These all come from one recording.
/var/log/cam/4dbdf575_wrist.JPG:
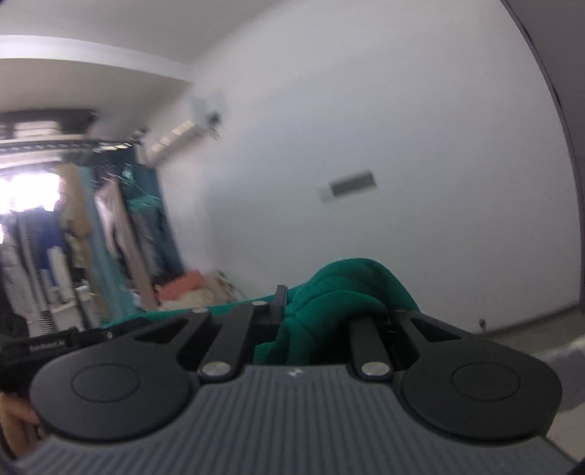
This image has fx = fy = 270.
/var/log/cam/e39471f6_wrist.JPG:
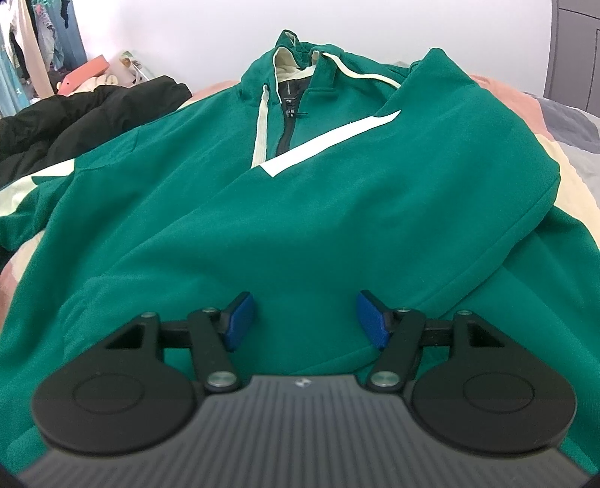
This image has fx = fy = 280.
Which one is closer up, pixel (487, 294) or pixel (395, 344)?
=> Pixel (395, 344).
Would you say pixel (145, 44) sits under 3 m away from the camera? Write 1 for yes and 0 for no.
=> 1
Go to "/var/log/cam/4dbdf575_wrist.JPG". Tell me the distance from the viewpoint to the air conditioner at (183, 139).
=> About 1.90 m.
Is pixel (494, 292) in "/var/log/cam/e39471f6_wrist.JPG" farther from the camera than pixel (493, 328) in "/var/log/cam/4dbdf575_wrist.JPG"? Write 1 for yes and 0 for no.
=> 0
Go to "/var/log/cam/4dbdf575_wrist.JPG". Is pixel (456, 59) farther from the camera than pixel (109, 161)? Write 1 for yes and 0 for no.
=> 0
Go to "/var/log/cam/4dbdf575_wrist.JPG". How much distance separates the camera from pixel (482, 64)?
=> About 1.04 m.
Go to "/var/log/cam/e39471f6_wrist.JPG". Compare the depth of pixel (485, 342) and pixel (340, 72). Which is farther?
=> Pixel (340, 72).
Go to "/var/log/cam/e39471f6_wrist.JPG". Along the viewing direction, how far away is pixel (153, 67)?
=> About 1.38 m.
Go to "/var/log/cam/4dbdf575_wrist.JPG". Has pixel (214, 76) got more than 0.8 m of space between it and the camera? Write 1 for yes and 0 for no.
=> 1
